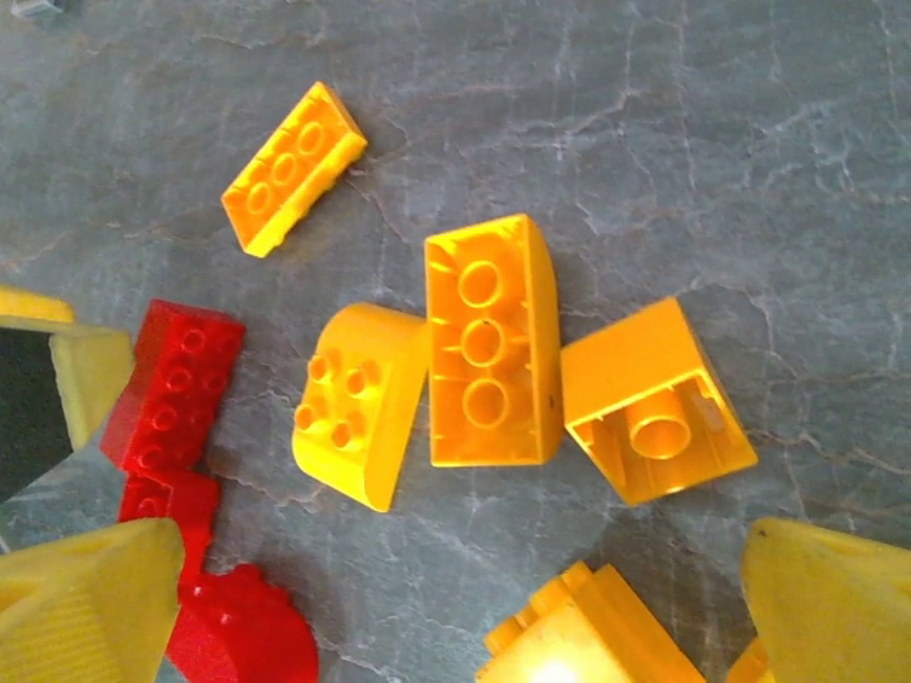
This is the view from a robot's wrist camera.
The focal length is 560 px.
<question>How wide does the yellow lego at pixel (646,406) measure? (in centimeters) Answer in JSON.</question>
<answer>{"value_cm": 3.2}</answer>
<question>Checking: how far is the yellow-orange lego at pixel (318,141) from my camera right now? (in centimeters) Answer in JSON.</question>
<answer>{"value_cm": 21.2}</answer>
